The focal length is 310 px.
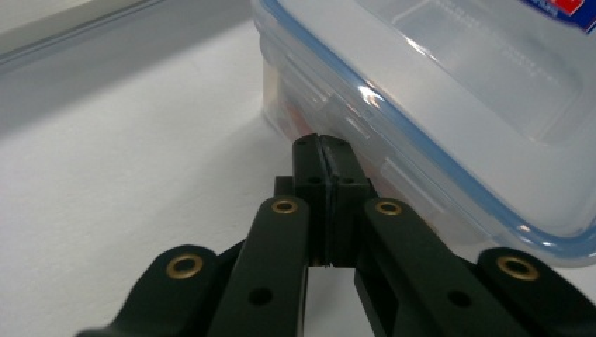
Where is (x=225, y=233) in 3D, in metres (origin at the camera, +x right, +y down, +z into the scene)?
(-0.030, 0.027, 0.127)

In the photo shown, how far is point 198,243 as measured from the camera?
12.4cm

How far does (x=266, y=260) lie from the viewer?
2.37 inches

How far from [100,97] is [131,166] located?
0.042 metres

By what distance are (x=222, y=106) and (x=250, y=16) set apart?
69mm

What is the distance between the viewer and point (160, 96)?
15.2cm

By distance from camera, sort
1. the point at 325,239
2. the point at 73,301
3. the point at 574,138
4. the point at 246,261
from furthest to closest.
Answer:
the point at 574,138 → the point at 73,301 → the point at 325,239 → the point at 246,261

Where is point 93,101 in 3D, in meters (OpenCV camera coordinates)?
(-0.099, -0.032, 0.146)

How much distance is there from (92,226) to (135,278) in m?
0.029

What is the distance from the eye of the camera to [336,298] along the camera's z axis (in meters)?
0.122

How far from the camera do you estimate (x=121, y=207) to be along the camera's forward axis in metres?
0.126

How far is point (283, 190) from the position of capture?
0.093m

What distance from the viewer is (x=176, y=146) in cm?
14.1

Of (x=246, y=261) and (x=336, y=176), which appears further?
(x=336, y=176)

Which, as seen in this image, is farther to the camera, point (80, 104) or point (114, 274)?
point (80, 104)

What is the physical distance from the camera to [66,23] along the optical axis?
0.503 feet

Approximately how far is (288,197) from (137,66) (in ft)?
0.416
